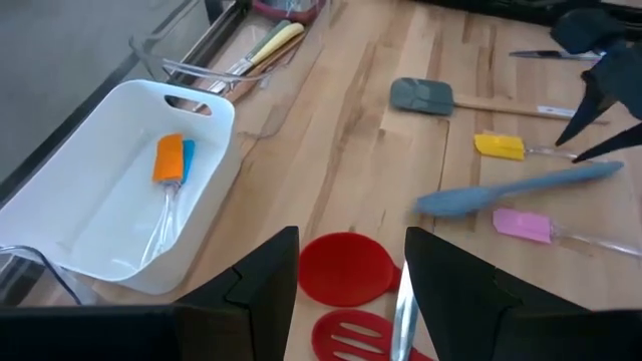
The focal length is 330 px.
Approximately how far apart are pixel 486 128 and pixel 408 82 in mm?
122

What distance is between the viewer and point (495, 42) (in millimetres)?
527

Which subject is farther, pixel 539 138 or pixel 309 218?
pixel 539 138

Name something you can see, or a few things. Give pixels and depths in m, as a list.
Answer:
- red spoon (345,270): 0.294 m

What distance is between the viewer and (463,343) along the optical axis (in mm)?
71

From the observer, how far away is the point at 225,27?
0.510 m

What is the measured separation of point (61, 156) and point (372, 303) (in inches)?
12.61

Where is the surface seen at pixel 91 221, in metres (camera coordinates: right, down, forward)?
(-0.245, 0.040, 0.339)

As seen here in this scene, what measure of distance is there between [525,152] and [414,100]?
154mm

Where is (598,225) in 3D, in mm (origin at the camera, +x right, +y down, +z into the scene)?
(303, 46, 354)

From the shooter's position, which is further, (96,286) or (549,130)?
(549,130)

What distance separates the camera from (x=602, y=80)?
27.3 cm

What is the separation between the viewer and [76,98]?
63.64 inches

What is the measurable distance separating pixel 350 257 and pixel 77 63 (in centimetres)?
213.5

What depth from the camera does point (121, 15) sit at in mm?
2000

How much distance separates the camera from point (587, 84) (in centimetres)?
29.3

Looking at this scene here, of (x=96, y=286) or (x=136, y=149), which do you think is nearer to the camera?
(x=96, y=286)

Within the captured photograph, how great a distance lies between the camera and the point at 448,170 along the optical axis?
389mm
